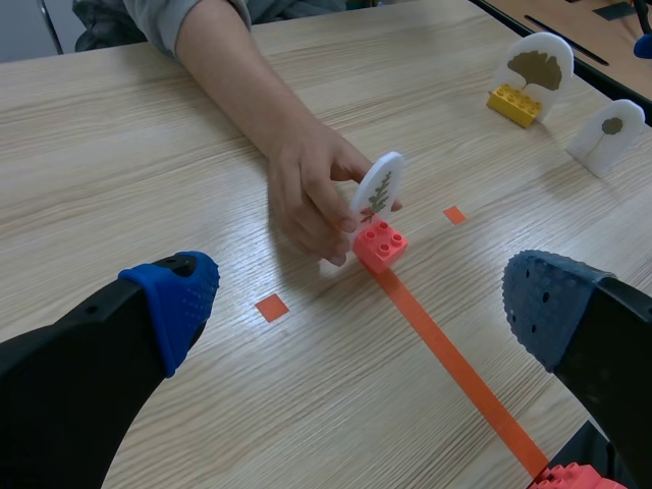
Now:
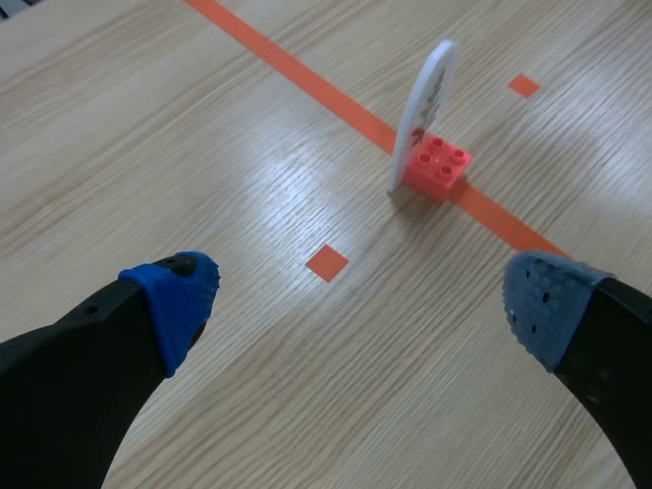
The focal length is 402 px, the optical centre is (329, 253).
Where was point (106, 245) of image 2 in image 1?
[98, 248]
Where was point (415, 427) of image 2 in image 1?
[306, 450]
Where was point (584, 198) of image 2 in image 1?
[477, 307]
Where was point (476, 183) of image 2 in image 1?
[401, 277]
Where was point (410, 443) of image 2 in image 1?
[298, 462]
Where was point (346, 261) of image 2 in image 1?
[287, 310]
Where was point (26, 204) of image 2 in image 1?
[41, 199]
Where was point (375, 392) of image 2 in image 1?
[282, 416]
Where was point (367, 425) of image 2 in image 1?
[268, 440]
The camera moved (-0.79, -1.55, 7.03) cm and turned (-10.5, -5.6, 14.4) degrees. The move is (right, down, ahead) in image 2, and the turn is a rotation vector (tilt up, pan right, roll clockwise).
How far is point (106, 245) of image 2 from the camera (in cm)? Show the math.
Same point in image 1: (98, 248)
Lens distortion: small
Without the rotation = (98, 248) rotated by (10.5, 5.6, -14.4) degrees = (143, 227)
Parallax in x = 143 - 106 = 37 px
Pixels from centre = 143 - 329 = -186 px
Depth = (focal length * move right - pixels from centre * move ahead) / parallax = (402 * (-0.79) - (-186) * 7.03) / 37 = (-317.58 - (-1307.58)) / 37 = 990 / 37 = 26.8 cm
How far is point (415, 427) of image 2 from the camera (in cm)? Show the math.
Same point in image 1: (306, 450)
Lens distortion: small
Without the rotation = (306, 450) rotated by (10.5, 5.6, -14.4) degrees = (383, 361)
Parallax in y = 361 - 427 = -66 px
Pixels from centre = 361 - 253 = 108 px
Depth = (focal length * move down - pixels from centre * move ahead) / parallax = (402 * (-1.55) - 108 * 7.03) / (-66) = (-623.1 - 759.24) / (-66) = -1382.34 / (-66) = 20.9 cm
